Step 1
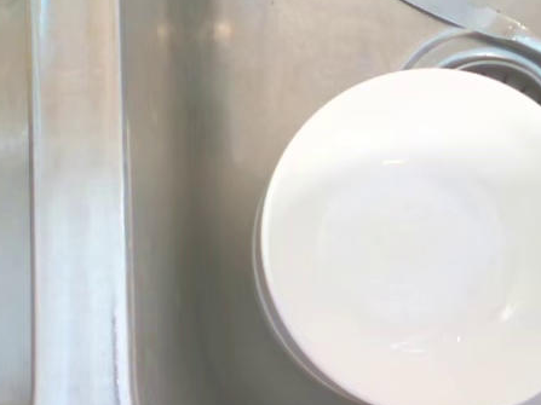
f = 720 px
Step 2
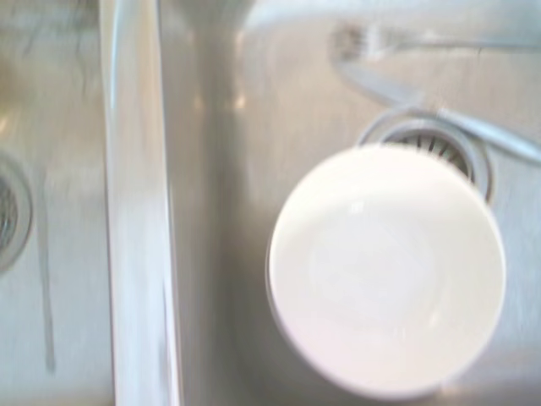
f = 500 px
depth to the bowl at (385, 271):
304mm
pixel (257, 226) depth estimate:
421mm
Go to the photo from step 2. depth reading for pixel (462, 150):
430mm
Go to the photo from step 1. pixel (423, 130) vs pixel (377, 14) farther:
Pixel (377, 14)
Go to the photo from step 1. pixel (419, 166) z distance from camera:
293mm
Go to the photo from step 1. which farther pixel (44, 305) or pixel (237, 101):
Pixel (237, 101)
